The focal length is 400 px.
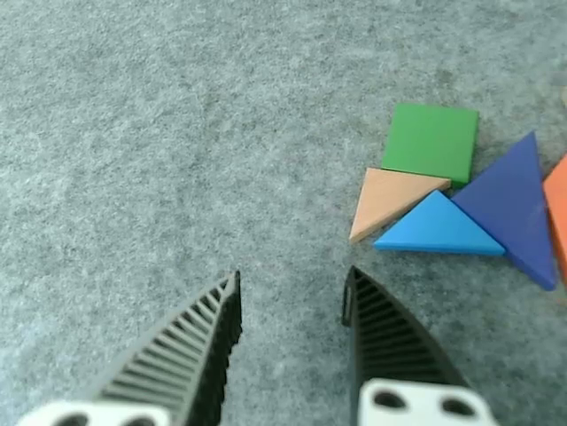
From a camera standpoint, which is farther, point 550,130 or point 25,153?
point 25,153

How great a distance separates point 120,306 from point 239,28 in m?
0.16

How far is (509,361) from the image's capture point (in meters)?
0.14

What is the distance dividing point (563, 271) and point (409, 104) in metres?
0.09

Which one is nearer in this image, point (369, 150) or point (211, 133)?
point (369, 150)

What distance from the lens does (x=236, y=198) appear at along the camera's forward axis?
0.19 m

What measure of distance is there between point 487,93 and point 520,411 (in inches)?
4.93

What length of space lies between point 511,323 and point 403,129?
0.08 metres

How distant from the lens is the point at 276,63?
0.684ft

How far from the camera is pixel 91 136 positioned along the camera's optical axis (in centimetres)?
22.3

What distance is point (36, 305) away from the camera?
0.624ft

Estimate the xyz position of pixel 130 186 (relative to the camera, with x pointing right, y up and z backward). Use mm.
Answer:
(-77, 15, -204)

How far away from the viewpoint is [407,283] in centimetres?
15.3

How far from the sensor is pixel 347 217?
0.17 m

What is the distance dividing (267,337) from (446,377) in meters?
0.09

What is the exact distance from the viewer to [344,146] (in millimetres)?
182

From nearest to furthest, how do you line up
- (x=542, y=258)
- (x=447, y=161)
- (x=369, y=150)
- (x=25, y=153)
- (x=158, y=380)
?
1. (x=158, y=380)
2. (x=542, y=258)
3. (x=447, y=161)
4. (x=369, y=150)
5. (x=25, y=153)

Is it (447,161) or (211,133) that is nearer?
(447,161)

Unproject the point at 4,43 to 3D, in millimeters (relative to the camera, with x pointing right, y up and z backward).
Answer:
(-191, 119, -274)

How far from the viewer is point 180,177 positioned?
0.20 meters

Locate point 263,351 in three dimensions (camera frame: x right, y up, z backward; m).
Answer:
(-0.007, -0.053, -0.157)

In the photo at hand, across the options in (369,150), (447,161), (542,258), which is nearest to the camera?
(542,258)

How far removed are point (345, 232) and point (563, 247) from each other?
0.07 meters
